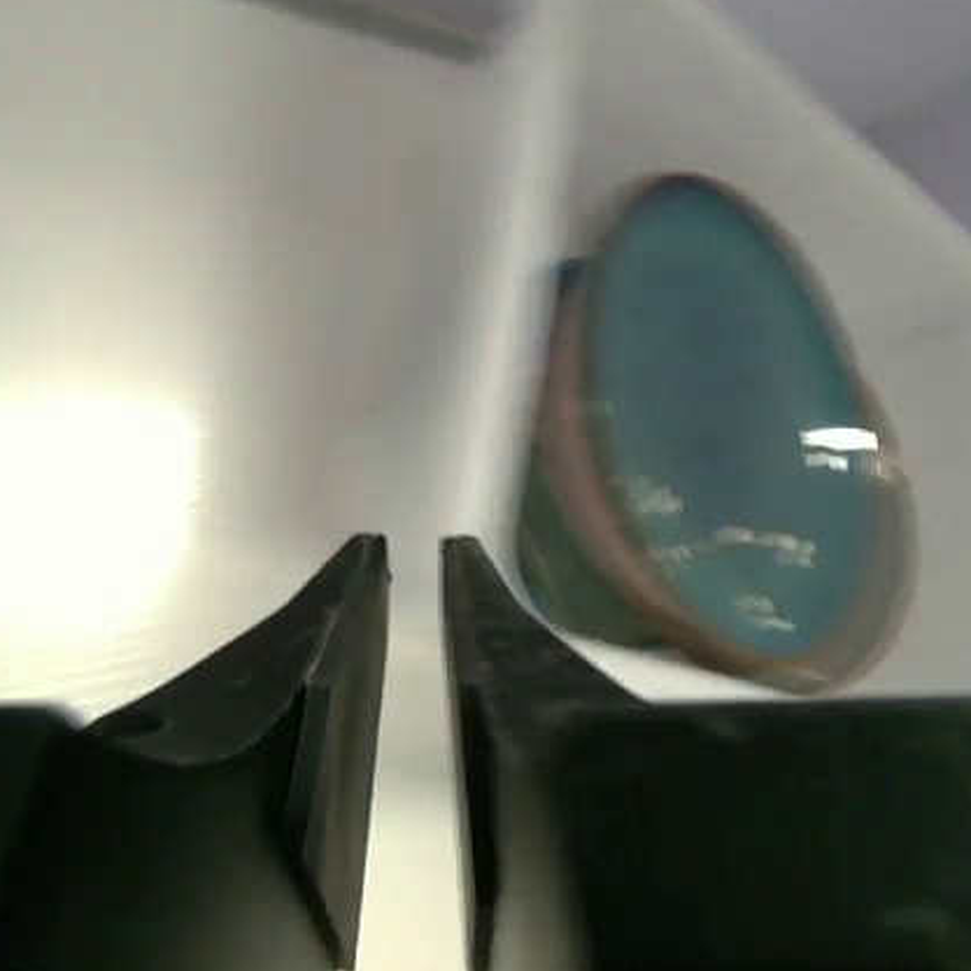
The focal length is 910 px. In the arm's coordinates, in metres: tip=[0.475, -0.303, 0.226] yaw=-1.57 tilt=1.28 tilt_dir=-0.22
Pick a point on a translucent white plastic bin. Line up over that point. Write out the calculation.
Translucent white plastic bin: at (632, 82)
Spot straight below the gripper: (60, 655)
Offset right in the picture: about 0.207 m
Offset up in the picture: about 0.277 m
Picture right, in the arm's axes = (cos(yaw), sin(yaw)) = (cos(-1.57), sin(-1.57)) = (0.001, -1.000)
Picture up, in the arm's axes = (-sin(yaw), cos(yaw)) = (1.000, 0.001)
Move = offset right * picture right + offset up * picture up = 0.207 * (0.001, -1.000) + 0.277 * (1.000, 0.001) = (0.277, -0.207) m
Target = tip + move = (0.475, -0.303) + (0.277, -0.207) = (0.752, -0.510) m
Length of the move = sqrt(0.277^2 + (-0.207)^2) = 0.346 m
Lined up already (within 0.02 m)? 0.346 >= 0.02, so no
